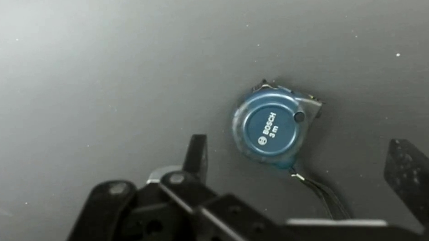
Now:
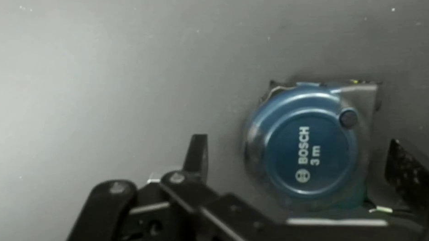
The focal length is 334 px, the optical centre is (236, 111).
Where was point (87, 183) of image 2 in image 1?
hidden
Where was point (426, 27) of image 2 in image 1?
[342, 185]
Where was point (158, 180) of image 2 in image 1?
on the gripper
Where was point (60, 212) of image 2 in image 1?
hidden
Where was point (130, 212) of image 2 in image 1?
on the gripper
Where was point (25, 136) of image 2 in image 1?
[90, 178]
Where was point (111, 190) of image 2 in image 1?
on the gripper
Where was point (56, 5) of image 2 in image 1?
[134, 112]
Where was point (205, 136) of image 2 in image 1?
on the gripper
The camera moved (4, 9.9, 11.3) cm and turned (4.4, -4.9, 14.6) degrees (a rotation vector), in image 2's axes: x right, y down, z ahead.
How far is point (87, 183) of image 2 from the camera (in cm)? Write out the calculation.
In image 1: hidden, so can't triangulate
Depth by eye ≈ 20.0 cm
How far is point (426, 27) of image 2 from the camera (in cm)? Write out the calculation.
In image 1: (342, 185)
Lens distortion: small
Without the rotation = (342, 185) rotated by (-4.4, 4.9, -14.6) degrees = (396, 181)
Shift in y = 181 - 27 = 154 px
Pixels from centre = 181 - 111 = 70 px
Depth = (focal length · move down - pixels from centre · move ahead) / shift = (334 · 9.9 - 70 · 11.3) / 154 = (3306.6 - 791) / 154 = 2515.6 / 154 = 16.3 cm
